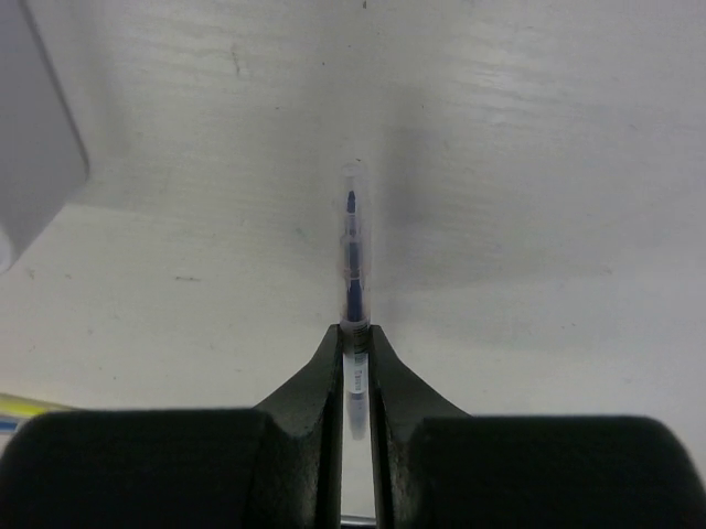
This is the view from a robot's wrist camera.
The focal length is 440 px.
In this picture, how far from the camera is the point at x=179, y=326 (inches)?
7.4 inches.
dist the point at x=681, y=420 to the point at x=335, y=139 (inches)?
9.0 inches.
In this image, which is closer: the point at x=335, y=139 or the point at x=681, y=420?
The point at x=335, y=139.
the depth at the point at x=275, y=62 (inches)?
4.2 inches.
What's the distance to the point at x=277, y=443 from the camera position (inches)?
1.5 inches.
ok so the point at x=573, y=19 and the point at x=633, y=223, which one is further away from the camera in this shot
The point at x=633, y=223.
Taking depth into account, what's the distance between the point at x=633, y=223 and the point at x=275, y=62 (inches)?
4.6 inches.
